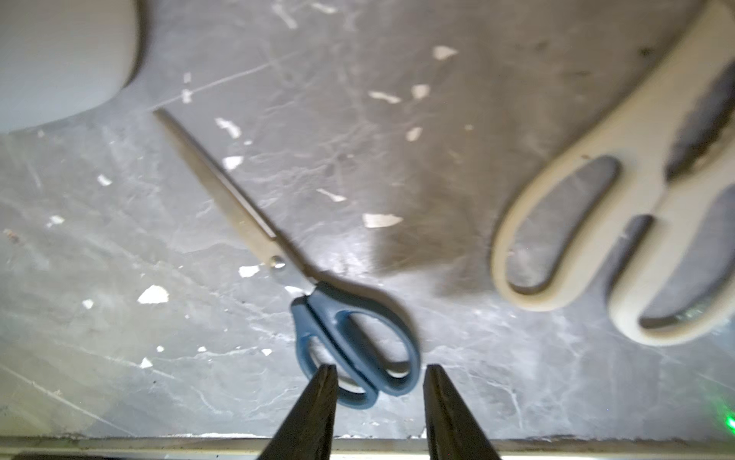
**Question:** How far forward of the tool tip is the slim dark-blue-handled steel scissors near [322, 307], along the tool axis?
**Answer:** 3.9 centimetres

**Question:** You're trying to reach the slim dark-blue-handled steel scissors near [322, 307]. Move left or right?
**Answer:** left

